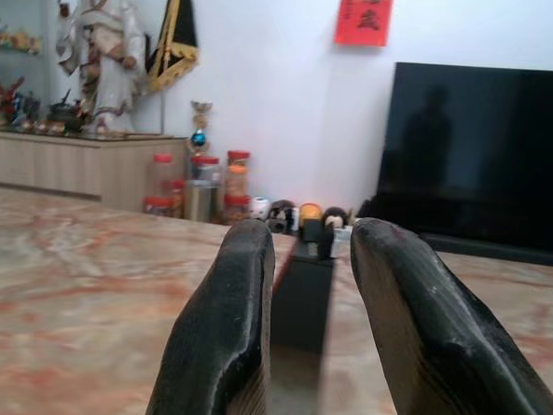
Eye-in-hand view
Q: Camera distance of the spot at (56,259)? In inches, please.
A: Roughly 24.9 inches
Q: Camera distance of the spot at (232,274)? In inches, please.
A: Roughly 2.8 inches
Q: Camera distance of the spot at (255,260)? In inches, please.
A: Roughly 3.0 inches
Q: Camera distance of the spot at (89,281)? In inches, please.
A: Roughly 22.2 inches
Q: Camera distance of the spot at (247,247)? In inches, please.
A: Roughly 3.2 inches
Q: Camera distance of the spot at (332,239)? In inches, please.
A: Roughly 47.3 inches
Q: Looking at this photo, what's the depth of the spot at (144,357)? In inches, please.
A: Roughly 15.8 inches
